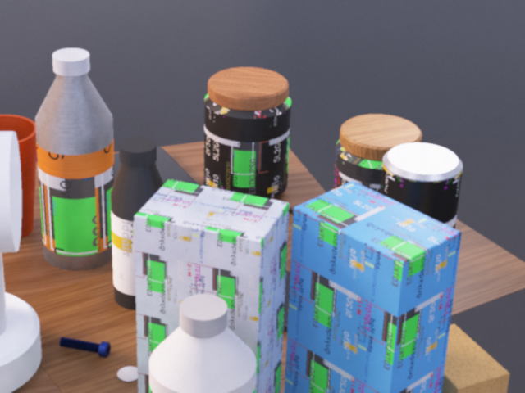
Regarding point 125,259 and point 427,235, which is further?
point 125,259

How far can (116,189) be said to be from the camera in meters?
0.955

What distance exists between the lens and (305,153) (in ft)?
9.676

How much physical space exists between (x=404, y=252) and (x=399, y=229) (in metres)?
0.030

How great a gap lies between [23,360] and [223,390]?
21.1 cm

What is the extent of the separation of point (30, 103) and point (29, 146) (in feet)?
7.082

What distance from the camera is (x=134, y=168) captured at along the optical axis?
0.944m

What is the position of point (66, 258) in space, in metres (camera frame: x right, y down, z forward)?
(-0.171, 0.054, 1.044)

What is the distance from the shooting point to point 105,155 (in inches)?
39.87

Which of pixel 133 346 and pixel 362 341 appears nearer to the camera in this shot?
pixel 362 341

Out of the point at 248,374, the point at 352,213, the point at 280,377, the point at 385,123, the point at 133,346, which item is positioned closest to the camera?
the point at 248,374

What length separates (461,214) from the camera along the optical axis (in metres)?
2.697

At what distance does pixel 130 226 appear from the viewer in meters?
0.958

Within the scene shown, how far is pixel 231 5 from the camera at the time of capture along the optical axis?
153.47 inches

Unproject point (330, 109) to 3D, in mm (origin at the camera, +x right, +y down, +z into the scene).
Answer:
(183, -233, 3190)

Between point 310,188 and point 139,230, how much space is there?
0.416 meters

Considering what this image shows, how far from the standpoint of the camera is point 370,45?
142.37 inches

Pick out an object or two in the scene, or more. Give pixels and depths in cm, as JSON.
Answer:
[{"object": "bottle", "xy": [75, 167], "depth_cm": 100.1}, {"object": "bolt", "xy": [87, 346], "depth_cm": 93.5}]
